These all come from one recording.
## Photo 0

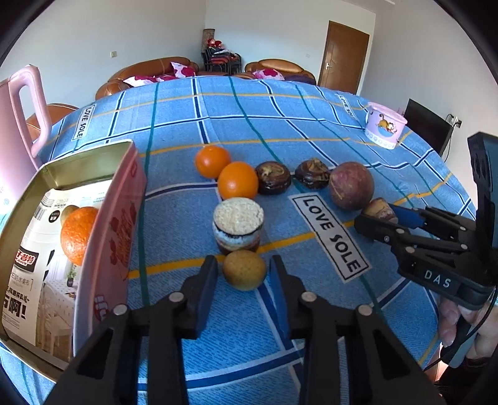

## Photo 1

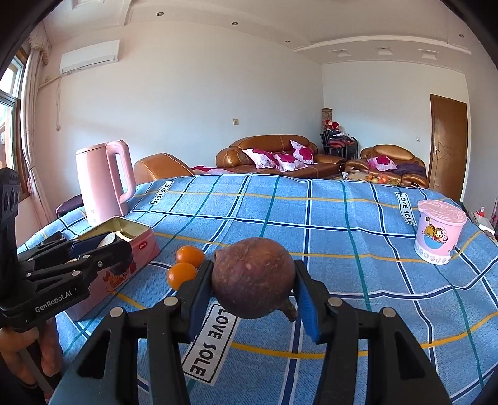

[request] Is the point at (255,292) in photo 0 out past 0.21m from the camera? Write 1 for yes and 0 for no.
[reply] 0
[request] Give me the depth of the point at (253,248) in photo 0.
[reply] About 0.127m.
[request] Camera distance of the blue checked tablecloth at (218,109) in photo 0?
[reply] About 0.292m.
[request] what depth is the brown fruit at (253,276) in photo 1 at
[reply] About 0.086m.
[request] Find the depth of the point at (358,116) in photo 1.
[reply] About 3.274m.
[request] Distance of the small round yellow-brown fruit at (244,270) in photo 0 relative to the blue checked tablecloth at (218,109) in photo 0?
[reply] About 0.285m.
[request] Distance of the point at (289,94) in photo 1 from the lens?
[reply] About 3.114m.
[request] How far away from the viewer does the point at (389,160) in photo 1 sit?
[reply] About 2.533m.
